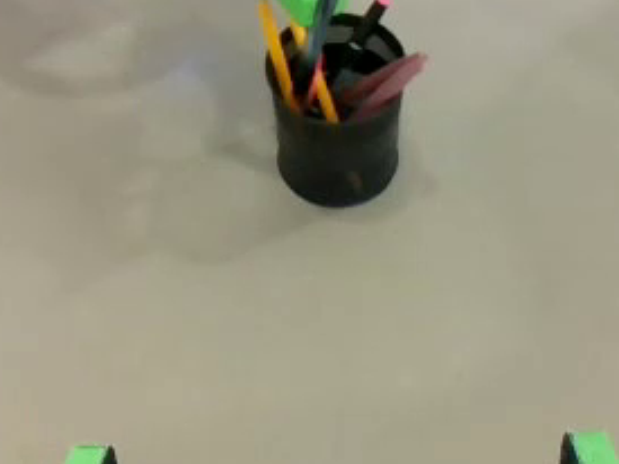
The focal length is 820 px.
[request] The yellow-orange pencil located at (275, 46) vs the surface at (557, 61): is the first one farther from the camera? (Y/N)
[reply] N
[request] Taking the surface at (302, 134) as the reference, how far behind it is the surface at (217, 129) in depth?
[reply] Around 8.6cm
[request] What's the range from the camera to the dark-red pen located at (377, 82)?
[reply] Around 45.6cm
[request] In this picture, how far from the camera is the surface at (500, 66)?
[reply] Around 58.6cm
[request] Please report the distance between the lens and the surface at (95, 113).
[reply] Around 58.0cm
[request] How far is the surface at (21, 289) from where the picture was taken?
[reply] Around 52.0cm
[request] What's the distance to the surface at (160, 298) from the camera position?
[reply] Around 51.4cm
